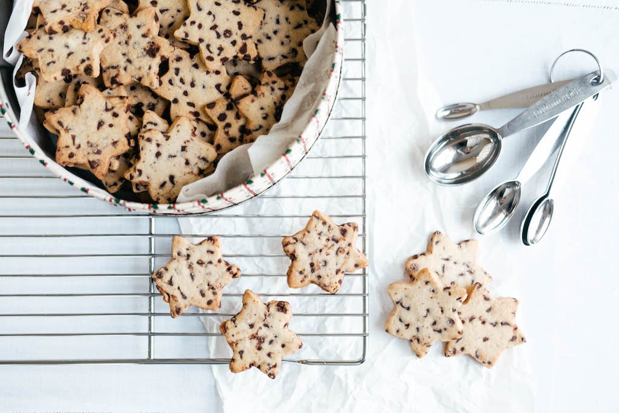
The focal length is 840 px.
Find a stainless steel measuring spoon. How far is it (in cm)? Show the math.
Pixel: (486, 138)
Opposite edges: (427, 174), (614, 74)
Size in pixels = √((614 − 427)² + (174 − 74)²) = 212 px
Real size ≈ 13.8 cm
Distance from the camera = focal length × real size / size in pixels = 840 × 13.8 / 212 = 54.7 cm
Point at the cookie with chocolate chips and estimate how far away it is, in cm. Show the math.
Pixel: (66, 51)
Opposite edges: (20, 51), (107, 45)
Size in pixels = √((107 − 20)² + (51 − 45)²) = 87 px
Real size ≈ 5.0 cm
Distance from the camera = focal length × real size / size in pixels = 840 × 5.0 / 87 = 48.3 cm
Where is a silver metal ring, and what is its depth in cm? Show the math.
Pixel: (583, 51)
Opposite edges: (552, 61), (601, 65)
Size in pixels = √((601 − 552)² + (65 − 61)²) = 49 px
Real size ≈ 3.1 cm
Distance from the camera = focal length × real size / size in pixels = 840 × 3.1 / 49 = 53.1 cm
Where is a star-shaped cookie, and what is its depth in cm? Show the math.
Pixel: (91, 130)
Opposite edges: (71, 165), (110, 97)
Size in pixels = √((110 − 71)² + (165 − 97)²) = 78 px
Real size ≈ 4.6 cm
Distance from the camera = focal length × real size / size in pixels = 840 × 4.6 / 78 = 49.5 cm
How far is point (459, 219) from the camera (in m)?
0.55
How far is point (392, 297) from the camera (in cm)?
53.6
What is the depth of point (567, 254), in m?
0.57
